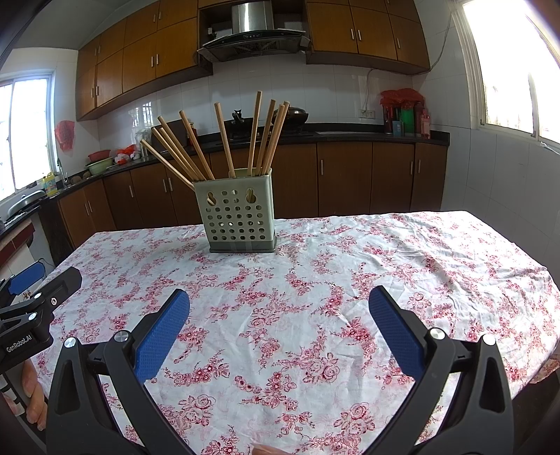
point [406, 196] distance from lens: 5.0 feet
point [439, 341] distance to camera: 0.2 feet
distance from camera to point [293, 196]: 5.1 feet
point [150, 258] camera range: 1.3 feet
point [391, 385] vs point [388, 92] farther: point [388, 92]
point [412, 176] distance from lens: 4.8 feet
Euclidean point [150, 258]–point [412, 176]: 5.8 feet
